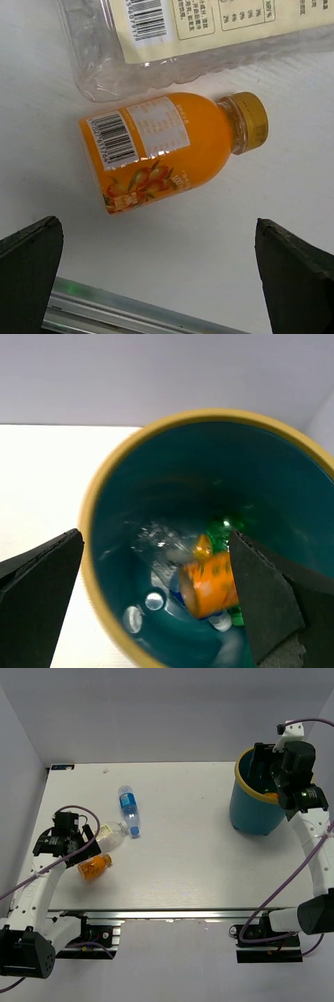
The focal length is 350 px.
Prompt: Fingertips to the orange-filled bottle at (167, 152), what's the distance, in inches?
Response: 2.3

